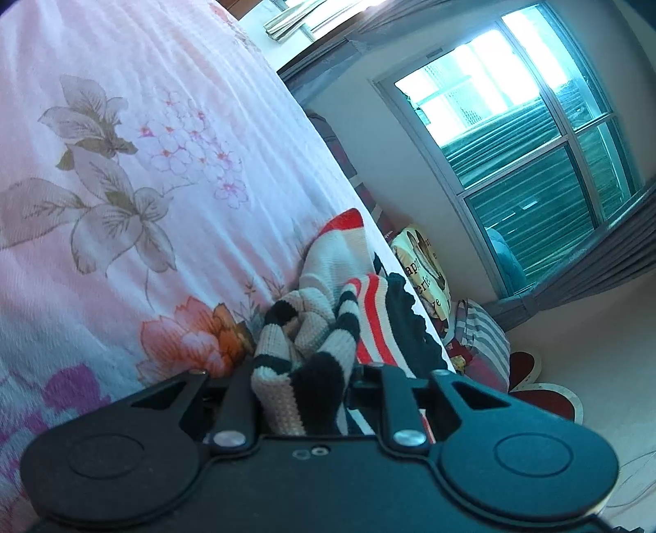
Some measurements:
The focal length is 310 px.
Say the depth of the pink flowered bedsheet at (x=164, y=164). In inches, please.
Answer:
5.3 inches
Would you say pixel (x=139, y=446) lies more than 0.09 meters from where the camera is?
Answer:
No
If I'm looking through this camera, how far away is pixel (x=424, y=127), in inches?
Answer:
58.2 inches
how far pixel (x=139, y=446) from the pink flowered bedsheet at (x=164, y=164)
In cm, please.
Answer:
13.4 centimeters
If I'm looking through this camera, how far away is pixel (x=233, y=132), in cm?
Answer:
20.5 centimeters
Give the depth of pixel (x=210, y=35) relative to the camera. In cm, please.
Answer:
25.2 centimeters
